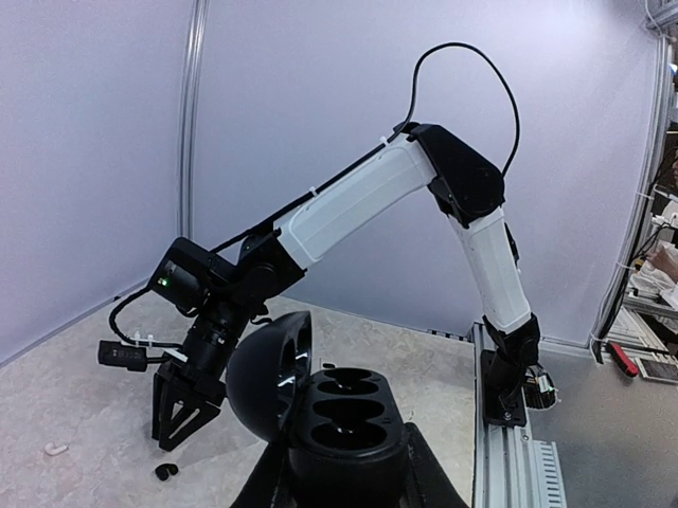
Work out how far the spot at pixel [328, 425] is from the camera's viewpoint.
about 72 mm
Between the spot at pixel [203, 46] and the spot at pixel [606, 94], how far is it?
about 890 mm
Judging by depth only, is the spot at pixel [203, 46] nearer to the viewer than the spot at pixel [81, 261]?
nope
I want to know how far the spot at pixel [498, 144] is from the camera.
about 657 mm
